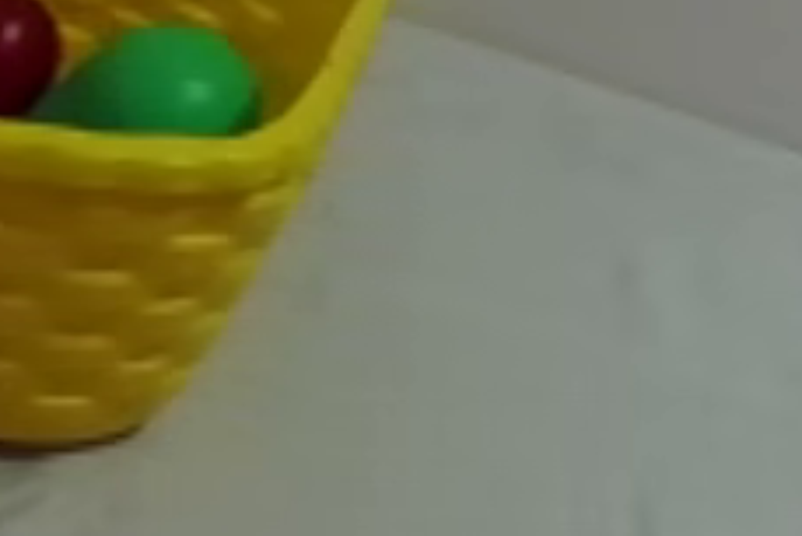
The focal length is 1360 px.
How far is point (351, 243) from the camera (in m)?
0.486
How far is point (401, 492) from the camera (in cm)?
39.4
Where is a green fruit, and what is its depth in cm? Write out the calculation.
Pixel: (162, 82)
Endpoints: (70, 74), (255, 83)
Apparent span = √((255 − 70)² + (83 − 74)²) = 185 px
Physical span ≈ 6.0 cm
Distance from the camera = focal length × physical span / apparent span = 1360 × 6.0 / 185 = 44.1 cm
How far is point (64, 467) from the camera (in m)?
0.366
